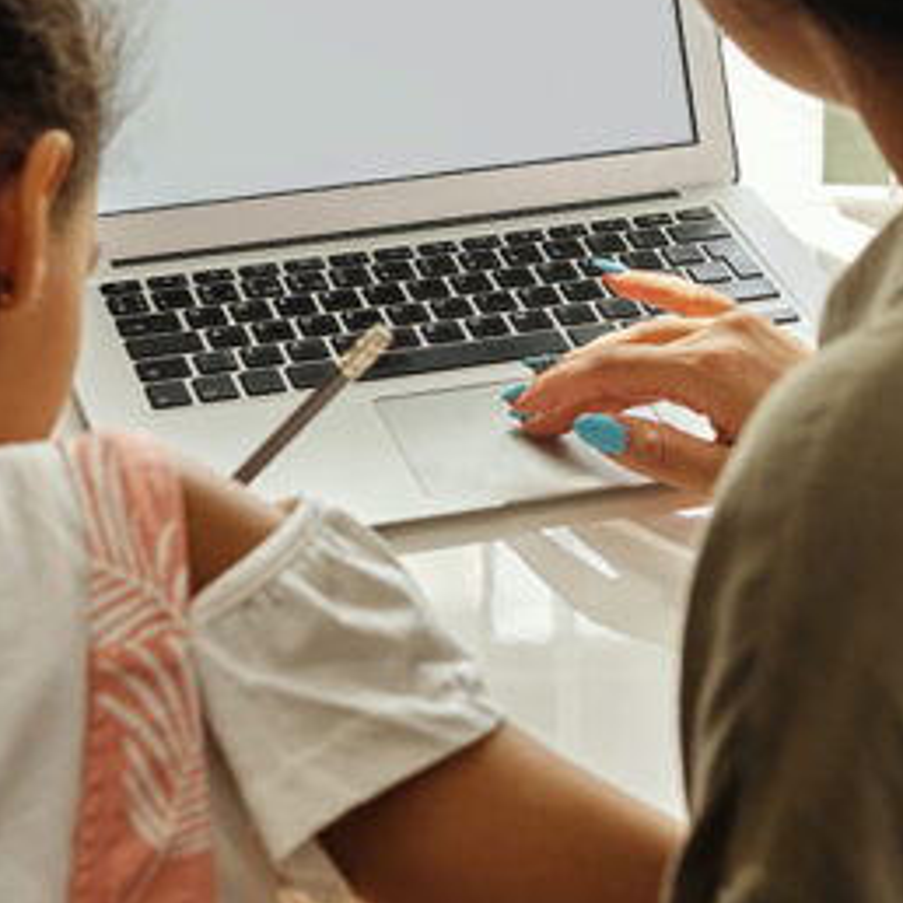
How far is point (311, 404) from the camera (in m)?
1.18
